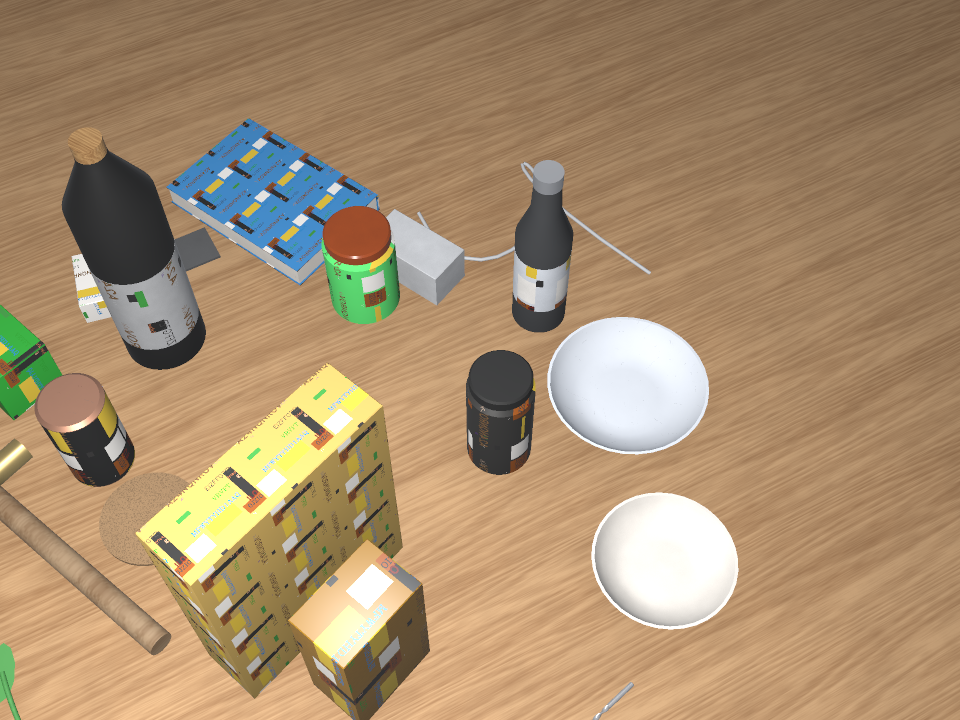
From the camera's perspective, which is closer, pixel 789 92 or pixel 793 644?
pixel 793 644

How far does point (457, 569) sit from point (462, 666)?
0.318ft

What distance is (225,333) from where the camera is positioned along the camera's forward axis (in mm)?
1270

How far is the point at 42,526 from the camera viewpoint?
1119mm

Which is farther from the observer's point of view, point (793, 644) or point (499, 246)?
point (499, 246)

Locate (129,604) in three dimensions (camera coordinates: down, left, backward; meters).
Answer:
(0.231, 0.331, -1.074)

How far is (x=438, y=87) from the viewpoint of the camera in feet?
4.859

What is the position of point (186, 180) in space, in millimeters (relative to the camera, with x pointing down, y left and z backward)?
(-214, 350, -1357)

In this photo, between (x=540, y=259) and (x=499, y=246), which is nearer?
(x=540, y=259)

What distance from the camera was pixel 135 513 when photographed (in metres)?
1.146

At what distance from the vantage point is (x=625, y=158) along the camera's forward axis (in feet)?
4.637

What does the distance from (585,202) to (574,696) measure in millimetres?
598

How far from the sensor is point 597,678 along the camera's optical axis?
3.475 ft

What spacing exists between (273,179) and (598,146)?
40.4 cm

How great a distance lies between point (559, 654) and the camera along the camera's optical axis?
107.1 centimetres

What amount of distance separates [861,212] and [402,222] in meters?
0.552

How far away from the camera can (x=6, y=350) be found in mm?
1171
